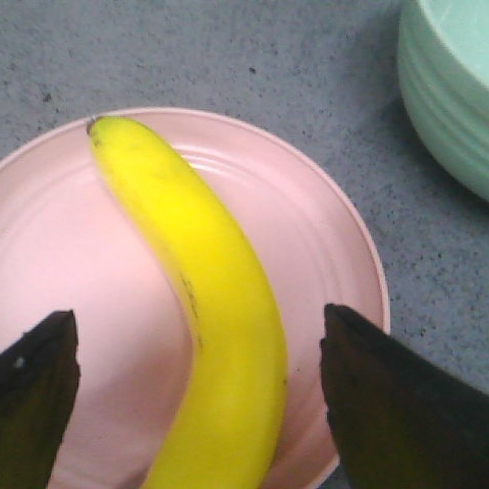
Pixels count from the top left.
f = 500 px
The pink plate seen at (x=38, y=241) is the destination. Which way should the bowl seen at (x=473, y=89) be pushed: left or right?
=> left
In comparison with the banana seen at (x=219, y=443), is the pink plate seen at (x=38, y=241) positioned left or right in the photo?
=> left
From the camera's point of view, does the pink plate seen at (x=38, y=241) need to move closer or farther to get to the banana seen at (x=219, y=443)?
=> closer
